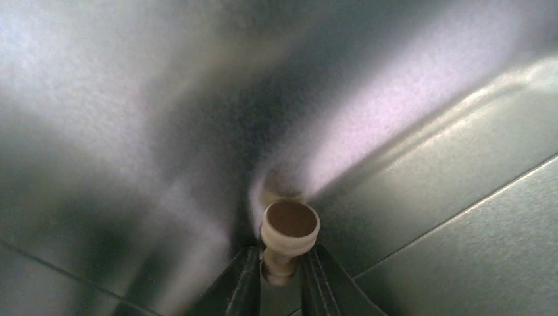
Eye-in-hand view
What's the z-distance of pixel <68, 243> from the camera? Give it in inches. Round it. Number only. 3
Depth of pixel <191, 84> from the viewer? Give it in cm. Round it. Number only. 7
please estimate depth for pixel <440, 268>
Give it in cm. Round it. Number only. 12
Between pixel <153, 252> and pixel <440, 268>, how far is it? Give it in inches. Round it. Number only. 4
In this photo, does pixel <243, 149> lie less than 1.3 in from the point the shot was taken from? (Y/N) N
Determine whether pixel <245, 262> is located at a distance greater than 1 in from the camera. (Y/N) Y
